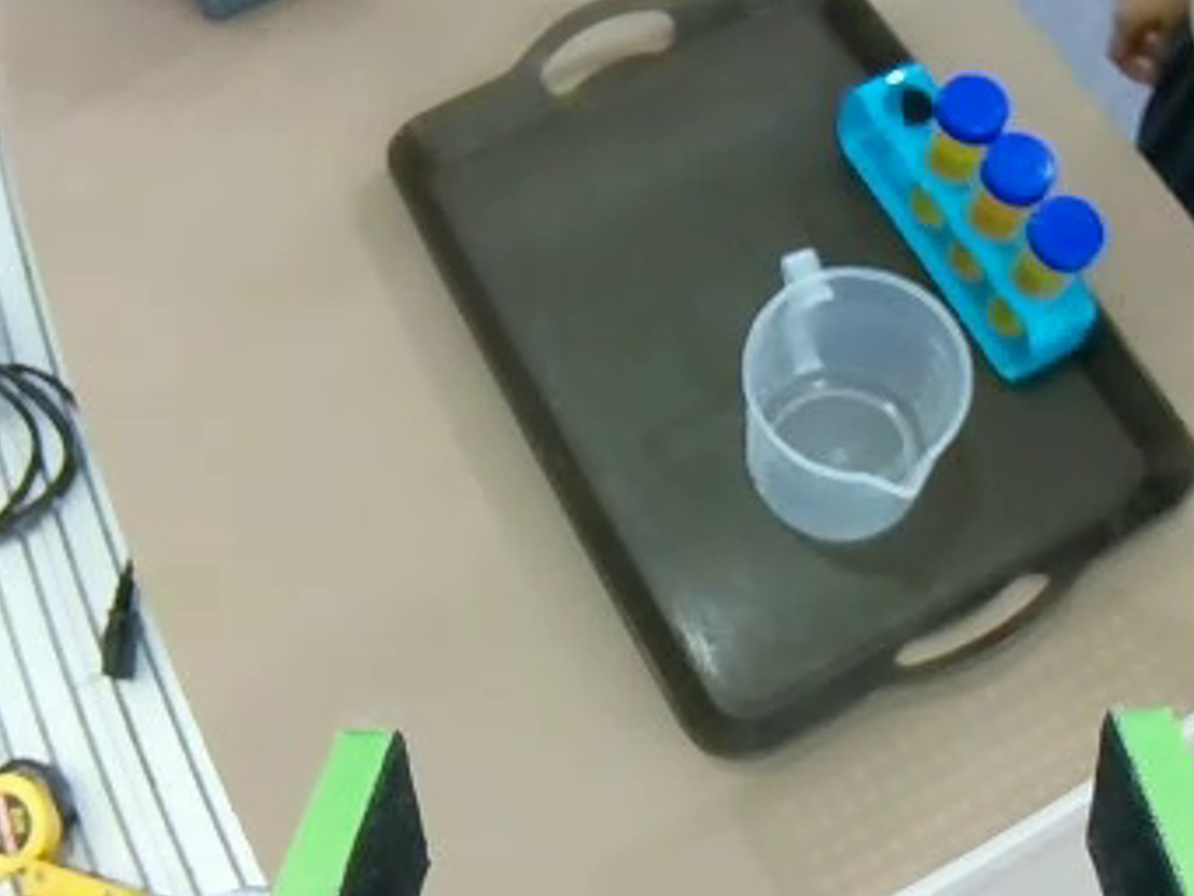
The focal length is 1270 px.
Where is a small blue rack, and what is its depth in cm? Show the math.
Location: (887, 145)
Opposite edges: (869, 83), (1062, 357)
Apparent size = sqrt((1062 - 869)^2 + (357 - 83)^2) = 335 px
True size ≈ 17.4 cm
Depth = focal length * true size / apparent size = 1270 * 17.4 / 335 = 66.0 cm
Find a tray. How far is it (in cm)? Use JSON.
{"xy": [614, 215], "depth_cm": 68.4}
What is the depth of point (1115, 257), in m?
0.678
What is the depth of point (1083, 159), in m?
0.702
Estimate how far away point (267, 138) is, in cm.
71.2
